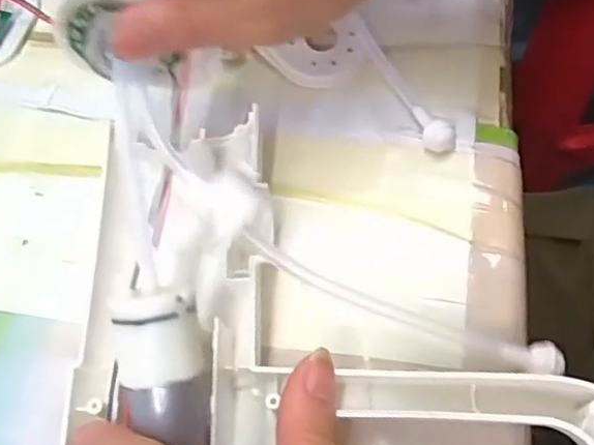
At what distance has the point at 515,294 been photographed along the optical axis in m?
0.251

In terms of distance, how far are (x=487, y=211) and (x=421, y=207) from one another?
0.027 m

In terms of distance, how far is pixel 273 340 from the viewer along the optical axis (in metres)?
0.250

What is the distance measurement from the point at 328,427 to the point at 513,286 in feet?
0.337

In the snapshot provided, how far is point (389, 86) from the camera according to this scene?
0.285 m

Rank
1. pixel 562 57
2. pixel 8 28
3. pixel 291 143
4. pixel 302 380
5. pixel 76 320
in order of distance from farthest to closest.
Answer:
pixel 562 57
pixel 8 28
pixel 291 143
pixel 76 320
pixel 302 380

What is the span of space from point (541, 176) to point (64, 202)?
2.987 feet

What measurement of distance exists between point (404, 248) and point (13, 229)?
16.5 centimetres

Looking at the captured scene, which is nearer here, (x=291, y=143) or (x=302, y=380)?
(x=302, y=380)

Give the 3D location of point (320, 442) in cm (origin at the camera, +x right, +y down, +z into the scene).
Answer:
(0.7, 6.3, 18.7)

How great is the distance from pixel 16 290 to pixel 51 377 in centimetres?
4.1

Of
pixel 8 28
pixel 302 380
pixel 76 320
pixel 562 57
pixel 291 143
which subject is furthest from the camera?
pixel 562 57

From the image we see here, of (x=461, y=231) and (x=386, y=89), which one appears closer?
(x=461, y=231)

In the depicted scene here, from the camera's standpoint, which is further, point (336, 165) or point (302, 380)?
point (336, 165)

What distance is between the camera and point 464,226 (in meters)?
0.260

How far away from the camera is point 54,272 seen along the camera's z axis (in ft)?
0.878

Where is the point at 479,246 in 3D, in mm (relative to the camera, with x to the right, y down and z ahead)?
(73, 10, 256)

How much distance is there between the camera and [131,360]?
7.93 inches

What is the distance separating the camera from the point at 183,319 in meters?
0.200

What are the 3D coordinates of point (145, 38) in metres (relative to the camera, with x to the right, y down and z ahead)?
(-0.049, -0.060, 0.211)

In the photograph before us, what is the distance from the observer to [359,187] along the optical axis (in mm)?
270

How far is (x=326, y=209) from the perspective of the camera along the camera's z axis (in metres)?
0.268
